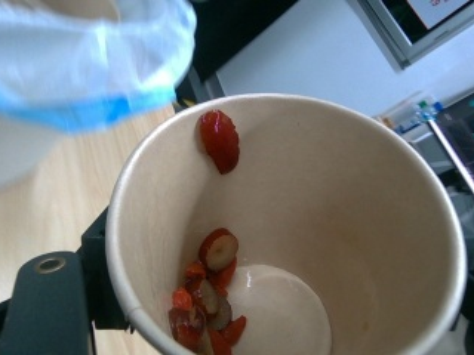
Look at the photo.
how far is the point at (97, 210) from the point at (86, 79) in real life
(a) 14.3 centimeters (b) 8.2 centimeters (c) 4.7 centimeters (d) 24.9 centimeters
d
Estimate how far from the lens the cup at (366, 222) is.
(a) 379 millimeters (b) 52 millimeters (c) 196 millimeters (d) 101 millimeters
d
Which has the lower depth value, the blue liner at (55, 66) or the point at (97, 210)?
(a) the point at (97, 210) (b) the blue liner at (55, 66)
b
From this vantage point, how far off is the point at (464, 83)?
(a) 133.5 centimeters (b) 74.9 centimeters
a
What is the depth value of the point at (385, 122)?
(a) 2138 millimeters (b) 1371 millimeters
b
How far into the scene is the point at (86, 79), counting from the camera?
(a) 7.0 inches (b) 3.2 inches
a
